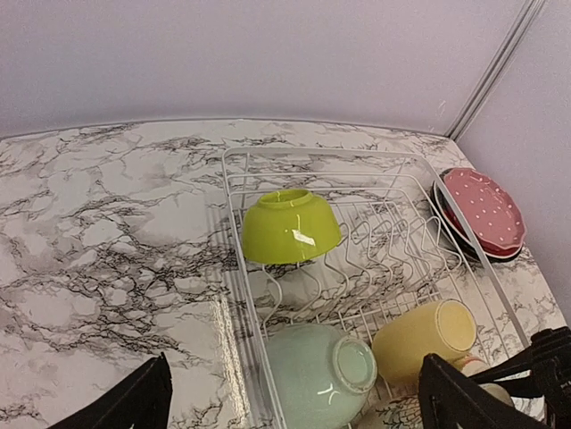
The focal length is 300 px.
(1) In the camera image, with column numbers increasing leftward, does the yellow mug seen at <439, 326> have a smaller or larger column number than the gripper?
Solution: Smaller.
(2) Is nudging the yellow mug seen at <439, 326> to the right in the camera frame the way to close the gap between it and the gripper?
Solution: No.
